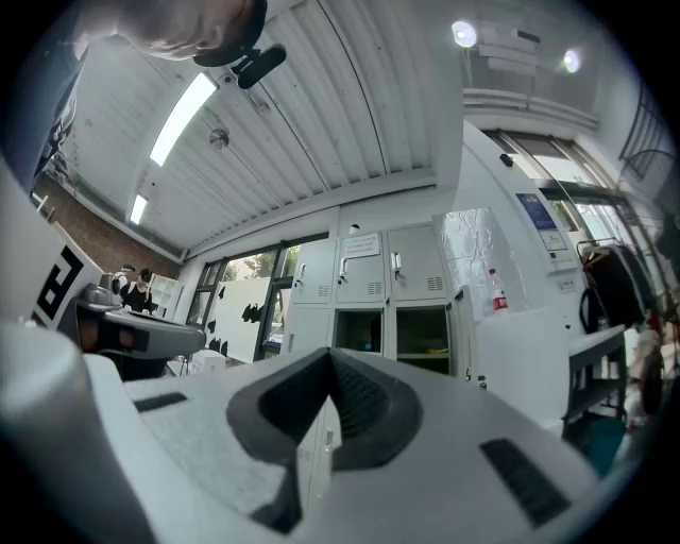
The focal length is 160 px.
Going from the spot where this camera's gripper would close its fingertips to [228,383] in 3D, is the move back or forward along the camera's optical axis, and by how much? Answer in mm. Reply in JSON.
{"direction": "back", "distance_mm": 53}

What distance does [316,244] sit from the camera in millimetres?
1091

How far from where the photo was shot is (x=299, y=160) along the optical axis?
1532mm

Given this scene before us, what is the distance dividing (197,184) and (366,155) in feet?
7.532

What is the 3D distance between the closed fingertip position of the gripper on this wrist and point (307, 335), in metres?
0.785

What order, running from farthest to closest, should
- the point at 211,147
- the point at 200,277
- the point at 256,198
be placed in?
the point at 200,277, the point at 256,198, the point at 211,147

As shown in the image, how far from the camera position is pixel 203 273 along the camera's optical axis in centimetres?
321.9

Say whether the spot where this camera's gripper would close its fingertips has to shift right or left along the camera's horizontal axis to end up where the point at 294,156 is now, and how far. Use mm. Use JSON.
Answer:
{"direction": "left", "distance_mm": 416}

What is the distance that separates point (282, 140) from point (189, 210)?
219.0 centimetres

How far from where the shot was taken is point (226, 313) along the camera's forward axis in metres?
2.304

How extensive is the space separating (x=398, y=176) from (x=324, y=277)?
56.68 inches

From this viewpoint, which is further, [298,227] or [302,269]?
[298,227]

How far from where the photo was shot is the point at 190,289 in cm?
292.5

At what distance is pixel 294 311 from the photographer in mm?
919

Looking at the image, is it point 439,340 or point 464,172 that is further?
point 464,172

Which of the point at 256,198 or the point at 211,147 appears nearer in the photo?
the point at 211,147

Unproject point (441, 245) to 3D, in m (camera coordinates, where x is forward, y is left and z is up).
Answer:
(0.731, -0.551, 0.126)

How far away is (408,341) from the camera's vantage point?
0.940 metres

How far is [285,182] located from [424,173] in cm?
160.2

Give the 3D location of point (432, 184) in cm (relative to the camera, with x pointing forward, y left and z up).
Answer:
(142.7, -104.8, 91.7)

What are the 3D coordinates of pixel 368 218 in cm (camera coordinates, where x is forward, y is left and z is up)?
(160.1, -35.1, 54.2)

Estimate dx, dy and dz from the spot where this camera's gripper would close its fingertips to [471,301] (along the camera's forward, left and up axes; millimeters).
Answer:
(282, -415, -39)

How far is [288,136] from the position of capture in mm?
1280

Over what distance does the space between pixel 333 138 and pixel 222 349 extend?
3096mm

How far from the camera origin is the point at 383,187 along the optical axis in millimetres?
1564

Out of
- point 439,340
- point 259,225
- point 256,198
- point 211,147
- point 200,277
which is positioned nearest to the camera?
point 439,340

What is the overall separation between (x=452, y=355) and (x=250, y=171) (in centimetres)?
240.8
